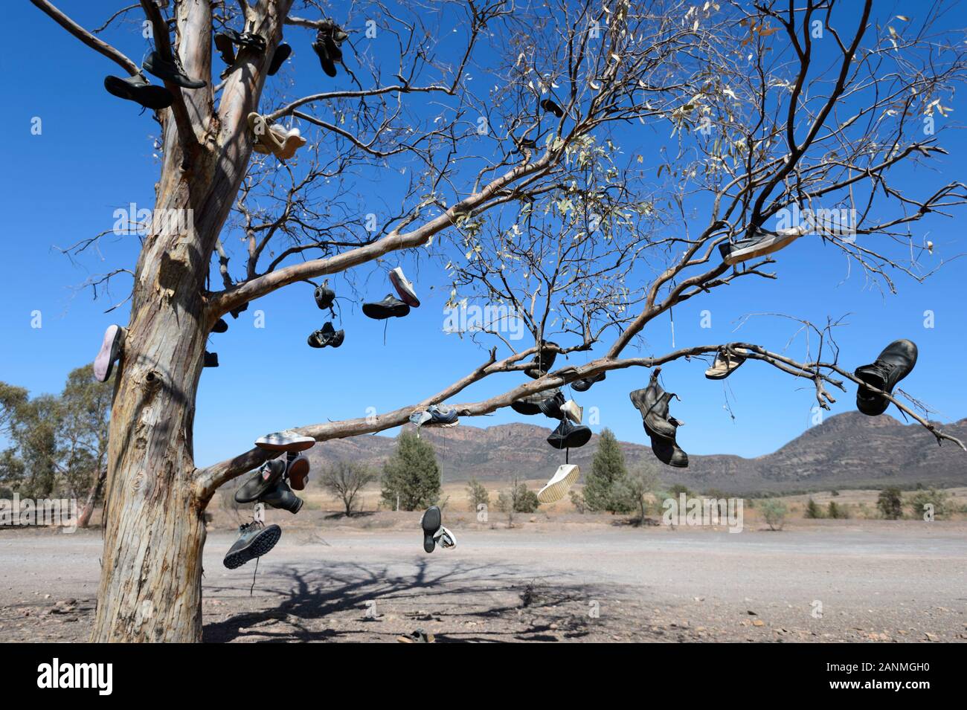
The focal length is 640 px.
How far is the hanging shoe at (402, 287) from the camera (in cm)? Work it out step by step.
Opposite edges: (394, 268), (414, 307)
Actual size parallel to the image plane ≈ 36.6 cm
Size in pixels = √((414 - 394)² + (307 - 268)²) = 44 px
Distance from the camera = focal length · actual size / size in pixels = 640 · 36.6 / 44 = 532.4 cm
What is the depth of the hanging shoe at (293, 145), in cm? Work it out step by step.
Opposite edges: (296, 128), (287, 159)
Actual size parallel to the image plane ≈ 26.1 cm
Size in pixels = √((296 - 287)² + (159 - 128)²) = 32 px
Distance from the camera = focal length · actual size / size in pixels = 640 · 26.1 / 32 = 522.0 cm
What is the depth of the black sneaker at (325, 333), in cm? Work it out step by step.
Opposite edges: (308, 337), (344, 337)
Actual size parallel to the image plane ≈ 36.3 cm
Size in pixels = 344 - 308 = 36 px
Distance from the camera = focal length · actual size / size in pixels = 640 · 36.3 / 36 = 645.3 cm
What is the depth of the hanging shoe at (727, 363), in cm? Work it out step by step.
Opposite edges: (731, 351), (712, 380)
Actual size parallel to the image plane ≈ 23.5 cm
Size in pixels = √((731 - 712)² + (380 - 351)²) = 35 px
Distance from the camera = focal length · actual size / size in pixels = 640 · 23.5 / 35 = 429.7 cm
